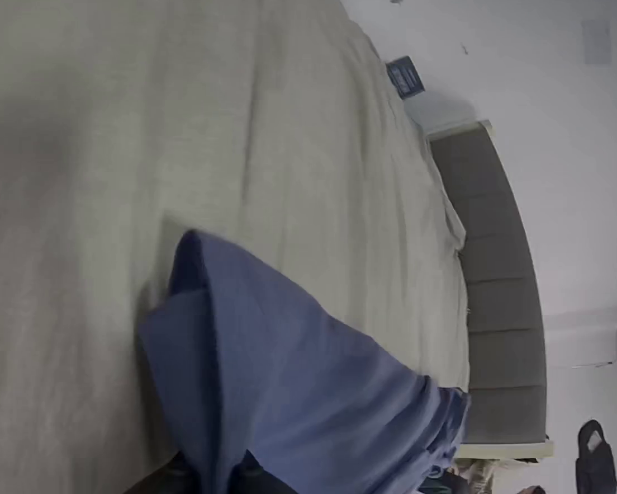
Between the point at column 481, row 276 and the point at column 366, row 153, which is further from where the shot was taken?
the point at column 481, row 276
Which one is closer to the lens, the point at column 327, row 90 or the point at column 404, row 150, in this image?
the point at column 327, row 90
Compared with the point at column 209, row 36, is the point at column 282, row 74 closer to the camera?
no
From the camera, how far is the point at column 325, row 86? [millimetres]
296 millimetres
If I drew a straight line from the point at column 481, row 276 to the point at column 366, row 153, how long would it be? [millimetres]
800 millimetres
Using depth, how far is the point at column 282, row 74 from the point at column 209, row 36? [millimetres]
70 millimetres
